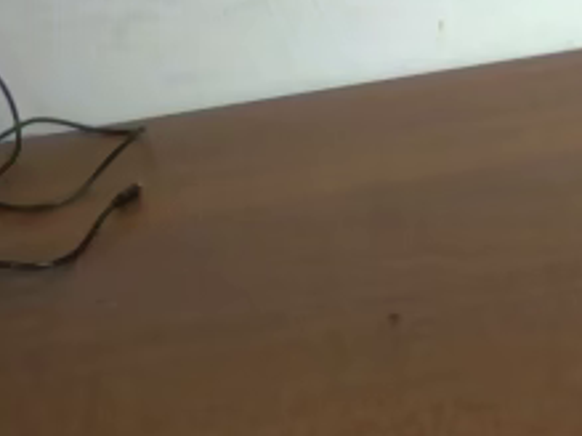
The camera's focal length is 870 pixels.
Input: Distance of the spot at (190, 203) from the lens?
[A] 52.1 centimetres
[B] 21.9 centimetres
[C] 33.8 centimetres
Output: [A]
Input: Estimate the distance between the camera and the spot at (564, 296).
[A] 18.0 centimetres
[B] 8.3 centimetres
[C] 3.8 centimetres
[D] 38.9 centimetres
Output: [D]
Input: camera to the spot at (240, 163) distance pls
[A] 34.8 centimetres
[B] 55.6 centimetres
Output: [B]
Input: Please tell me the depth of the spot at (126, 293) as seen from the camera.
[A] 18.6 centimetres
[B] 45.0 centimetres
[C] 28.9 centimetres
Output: [B]
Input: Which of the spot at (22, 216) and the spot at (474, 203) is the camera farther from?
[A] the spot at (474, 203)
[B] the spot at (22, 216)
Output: [B]
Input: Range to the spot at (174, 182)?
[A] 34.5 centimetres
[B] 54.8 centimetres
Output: [B]
